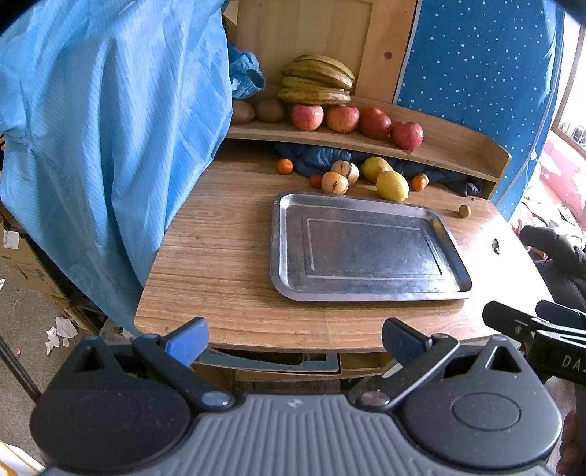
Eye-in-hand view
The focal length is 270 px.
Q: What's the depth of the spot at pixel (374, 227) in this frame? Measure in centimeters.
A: 41.5 centimeters, roughly.
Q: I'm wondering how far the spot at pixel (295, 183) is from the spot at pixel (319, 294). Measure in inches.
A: They're about 9.6 inches apart.
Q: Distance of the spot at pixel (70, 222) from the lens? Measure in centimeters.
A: About 32.1 centimeters.
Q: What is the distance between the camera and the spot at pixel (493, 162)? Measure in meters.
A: I'd say 0.523 meters.
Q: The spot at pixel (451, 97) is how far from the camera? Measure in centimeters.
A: Looks like 47.8 centimeters.
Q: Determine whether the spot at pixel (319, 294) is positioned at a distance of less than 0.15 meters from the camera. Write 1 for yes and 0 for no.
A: 0
